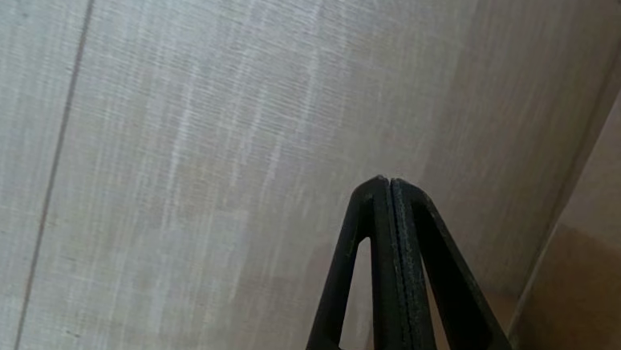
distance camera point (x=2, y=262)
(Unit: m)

That's 0.229 meters.

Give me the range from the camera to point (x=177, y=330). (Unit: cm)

Its depth is about 24.2 centimeters.

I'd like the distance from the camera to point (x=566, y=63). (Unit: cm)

24.3 centimeters or so.

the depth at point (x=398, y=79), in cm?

I'd say 23.7 centimeters.

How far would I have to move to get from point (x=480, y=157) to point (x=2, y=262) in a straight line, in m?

I get 0.219 meters.

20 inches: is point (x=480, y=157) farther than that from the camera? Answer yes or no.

No.

